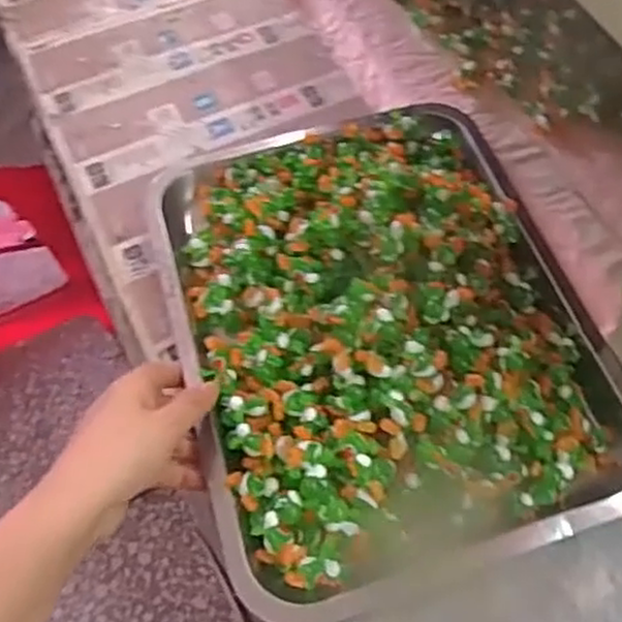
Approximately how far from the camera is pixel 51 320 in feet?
4.585

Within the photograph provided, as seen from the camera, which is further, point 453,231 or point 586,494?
point 453,231

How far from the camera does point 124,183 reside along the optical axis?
2.022 feet

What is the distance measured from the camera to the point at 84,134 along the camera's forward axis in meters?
0.644

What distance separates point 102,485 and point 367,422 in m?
0.148

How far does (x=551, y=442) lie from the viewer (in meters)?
0.435

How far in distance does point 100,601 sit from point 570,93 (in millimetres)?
994

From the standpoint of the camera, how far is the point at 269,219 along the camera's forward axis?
529 millimetres

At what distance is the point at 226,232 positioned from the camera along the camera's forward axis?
0.550 metres

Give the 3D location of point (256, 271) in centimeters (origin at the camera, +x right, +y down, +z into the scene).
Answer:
(-3.6, -2.8, 52.6)

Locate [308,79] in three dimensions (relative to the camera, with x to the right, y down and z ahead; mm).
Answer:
(-1, -206, 667)

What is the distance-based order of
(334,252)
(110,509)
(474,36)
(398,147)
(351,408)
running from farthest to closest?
(474,36) > (398,147) > (334,252) > (351,408) > (110,509)

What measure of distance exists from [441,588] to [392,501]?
0.055m

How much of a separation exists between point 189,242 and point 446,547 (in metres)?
0.280

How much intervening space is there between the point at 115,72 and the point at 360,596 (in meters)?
0.501

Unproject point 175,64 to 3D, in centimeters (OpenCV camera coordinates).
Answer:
(-12.0, -22.0, 68.3)

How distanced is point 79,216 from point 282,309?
8.71 inches

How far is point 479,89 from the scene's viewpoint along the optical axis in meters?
0.617

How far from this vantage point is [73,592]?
1.182m

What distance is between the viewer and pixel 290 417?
464 millimetres

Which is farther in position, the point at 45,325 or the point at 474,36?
the point at 45,325

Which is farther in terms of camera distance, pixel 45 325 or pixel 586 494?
pixel 45 325

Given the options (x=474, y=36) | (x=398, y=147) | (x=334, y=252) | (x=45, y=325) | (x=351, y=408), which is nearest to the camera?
(x=351, y=408)
